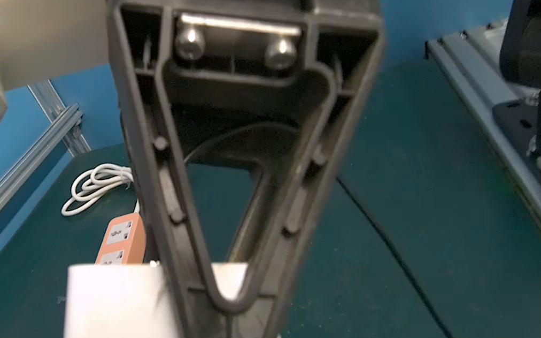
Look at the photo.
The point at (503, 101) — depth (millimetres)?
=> 474 millimetres.
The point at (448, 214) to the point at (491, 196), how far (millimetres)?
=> 41 millimetres.
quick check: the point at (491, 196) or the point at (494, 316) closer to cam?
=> The point at (494, 316).
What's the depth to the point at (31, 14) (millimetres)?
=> 79 millimetres.
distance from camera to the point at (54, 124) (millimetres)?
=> 640 millimetres.
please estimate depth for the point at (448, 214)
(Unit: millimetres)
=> 385 millimetres.
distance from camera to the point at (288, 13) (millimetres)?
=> 74 millimetres.
